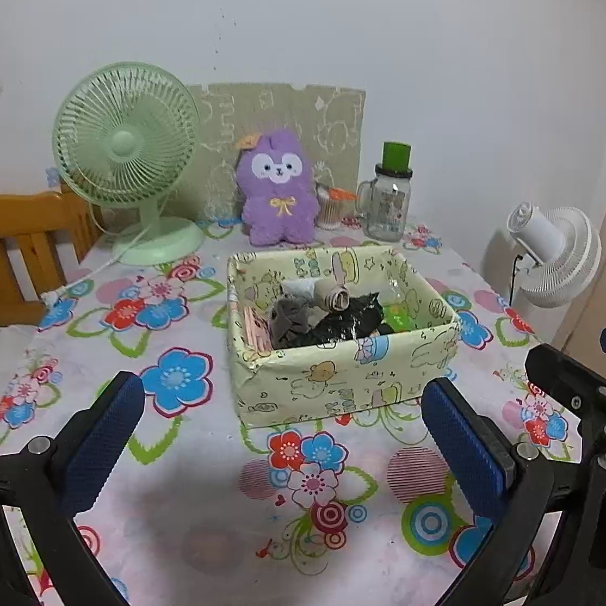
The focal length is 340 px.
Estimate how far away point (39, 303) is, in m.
0.699
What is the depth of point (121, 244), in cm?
54.9
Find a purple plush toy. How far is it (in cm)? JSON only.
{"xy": [275, 174], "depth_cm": 56.7}
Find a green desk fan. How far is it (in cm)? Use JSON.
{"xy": [127, 125], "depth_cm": 37.1}
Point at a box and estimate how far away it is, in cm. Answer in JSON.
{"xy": [287, 386], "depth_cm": 24.5}
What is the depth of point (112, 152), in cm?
38.0
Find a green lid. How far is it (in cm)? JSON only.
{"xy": [396, 153], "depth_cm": 54.5}
